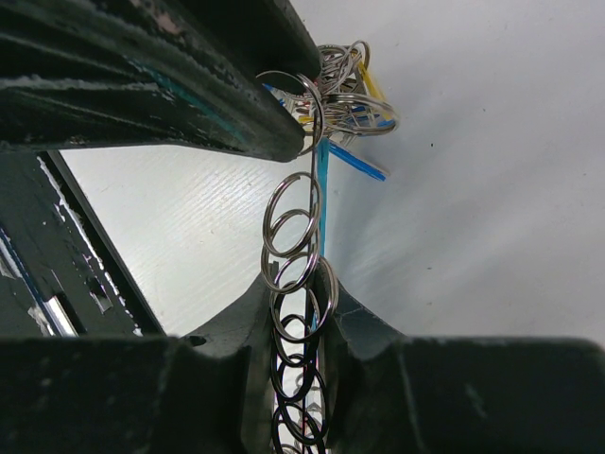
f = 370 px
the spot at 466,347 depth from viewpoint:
3.3 centimetres
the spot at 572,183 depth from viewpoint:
19.6 centimetres
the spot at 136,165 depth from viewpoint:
25.0 centimetres
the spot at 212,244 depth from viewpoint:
24.1 centimetres
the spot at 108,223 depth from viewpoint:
25.7 centimetres
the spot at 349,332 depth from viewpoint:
8.0 centimetres
